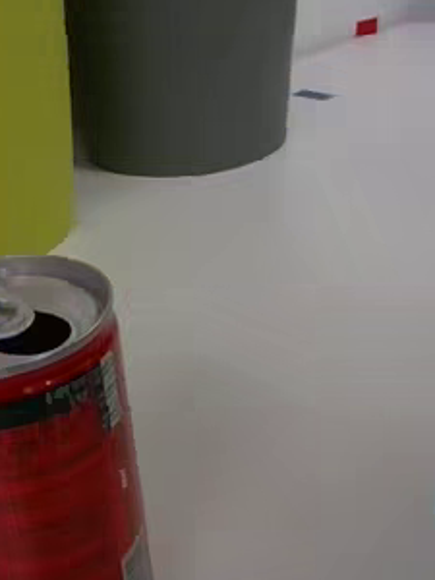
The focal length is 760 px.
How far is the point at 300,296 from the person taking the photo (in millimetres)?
372

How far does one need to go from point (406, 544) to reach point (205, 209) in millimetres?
288

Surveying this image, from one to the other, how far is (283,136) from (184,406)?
12.67 inches

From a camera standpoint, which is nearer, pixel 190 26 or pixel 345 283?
pixel 345 283

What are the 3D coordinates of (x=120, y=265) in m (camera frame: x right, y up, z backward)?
(-0.053, 0.013, -0.416)

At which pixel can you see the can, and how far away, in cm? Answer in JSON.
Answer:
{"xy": [29, 470], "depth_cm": 15.9}

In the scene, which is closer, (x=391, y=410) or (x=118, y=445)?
(x=118, y=445)

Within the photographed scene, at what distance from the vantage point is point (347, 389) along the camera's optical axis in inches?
11.86

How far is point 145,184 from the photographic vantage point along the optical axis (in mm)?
523

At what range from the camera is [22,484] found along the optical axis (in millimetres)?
160

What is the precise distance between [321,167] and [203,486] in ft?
1.058

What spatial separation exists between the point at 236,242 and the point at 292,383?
5.61 inches

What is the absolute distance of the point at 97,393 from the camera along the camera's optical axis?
16.4 cm

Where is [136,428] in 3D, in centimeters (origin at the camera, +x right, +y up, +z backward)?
(-3.1, -5.2, -28.7)

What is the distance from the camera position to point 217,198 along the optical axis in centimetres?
49.4

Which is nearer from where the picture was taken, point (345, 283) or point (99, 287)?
point (99, 287)

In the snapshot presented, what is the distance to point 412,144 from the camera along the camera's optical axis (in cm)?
55.7

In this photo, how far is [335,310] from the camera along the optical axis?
1.175 feet
